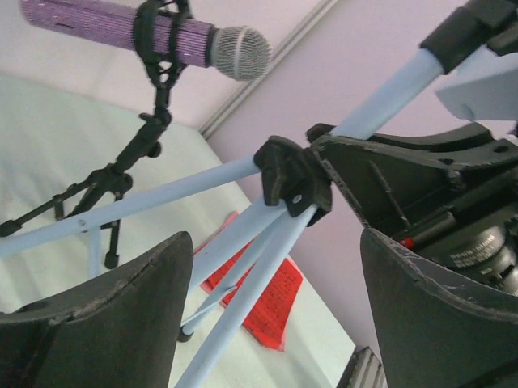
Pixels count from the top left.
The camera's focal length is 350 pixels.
From the viewpoint of someone looking back toward the camera, is the glittery purple microphone at (230, 48) left of the black mic mount at (108, 179)?
Answer:
yes
Would a person facing the camera need to reach to their right to get the black mic mount at (108, 179)?
Answer:
yes
Compared with the black mic mount at (108, 179), does the glittery purple microphone at (230, 48) have more room between it and the photo's bottom edge?
Answer:
yes
If the gripper pulled the glittery purple microphone at (230, 48) sideways toward itself, which way would the glittery purple microphone at (230, 48) slide, left or right, from the camera's view?
Answer:
right
